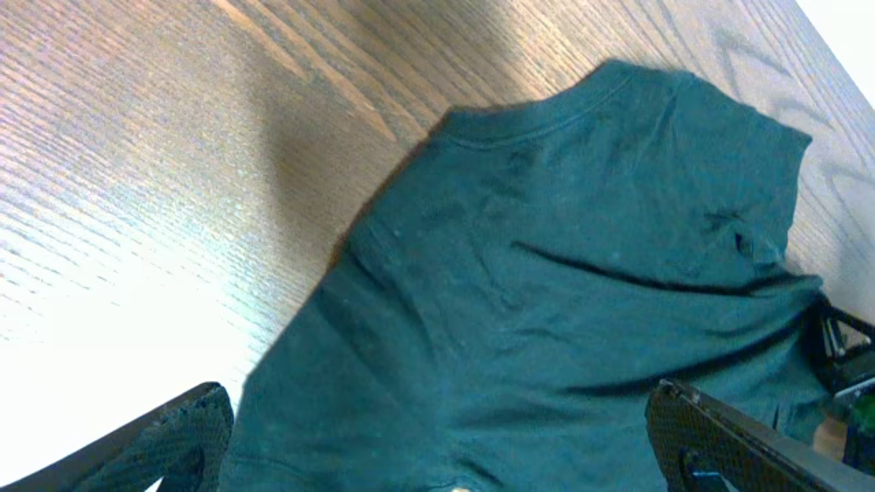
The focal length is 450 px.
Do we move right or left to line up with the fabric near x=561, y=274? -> right
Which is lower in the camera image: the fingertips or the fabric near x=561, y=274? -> the fingertips
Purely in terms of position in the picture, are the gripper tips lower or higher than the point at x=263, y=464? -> higher
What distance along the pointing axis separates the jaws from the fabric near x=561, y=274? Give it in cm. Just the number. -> 21.6
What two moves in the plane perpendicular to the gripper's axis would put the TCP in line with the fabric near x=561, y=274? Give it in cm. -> 8.9 right, then 9.1 down
